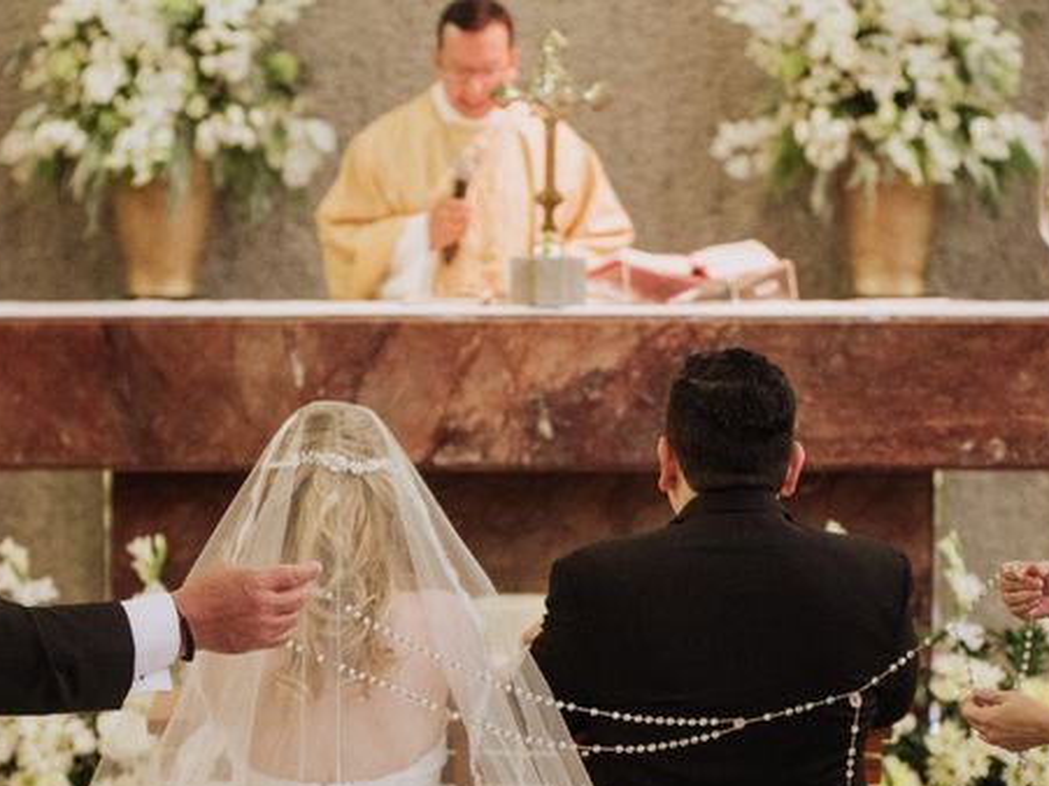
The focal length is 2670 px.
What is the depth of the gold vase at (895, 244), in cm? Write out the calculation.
Endpoints: (889, 179), (889, 298)
Actual size ~ 34.6 cm
Size in pixels = 298 - 179 = 119 px
Depth = focal length * actual size / size in pixels = 2670 * 34.6 / 119 = 776.3 cm
